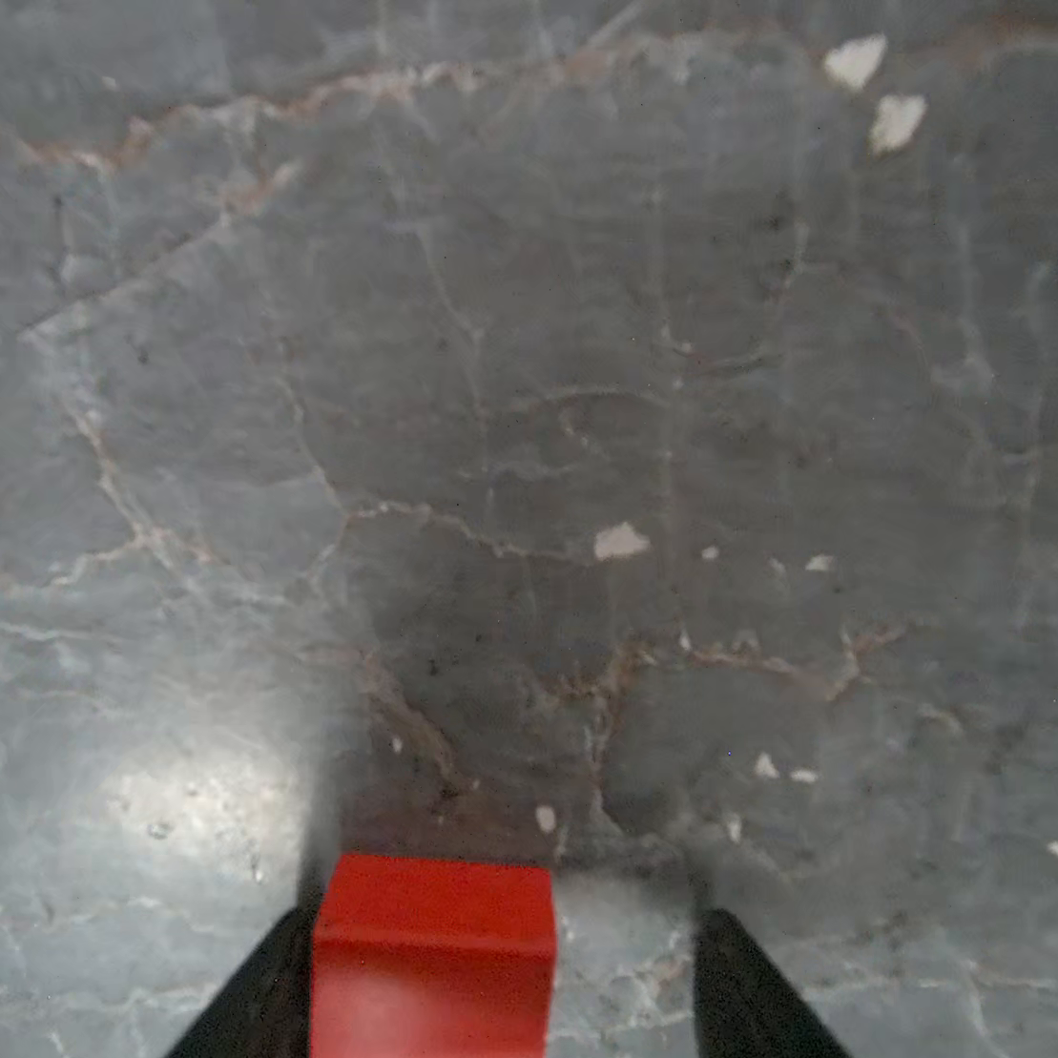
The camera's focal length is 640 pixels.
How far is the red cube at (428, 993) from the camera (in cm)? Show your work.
Physical size ≈ 3.0 cm
Edge pixels: (312, 985), (548, 1003)
Size in the image = √((548 - 312)² + (1003 - 985)²) = 237 px
Distance = focal length · physical size / size in the image = 640 · 3.0 / 237 = 8.1 cm
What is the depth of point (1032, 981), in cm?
10.1
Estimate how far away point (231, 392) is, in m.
0.07
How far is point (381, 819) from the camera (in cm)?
9.1
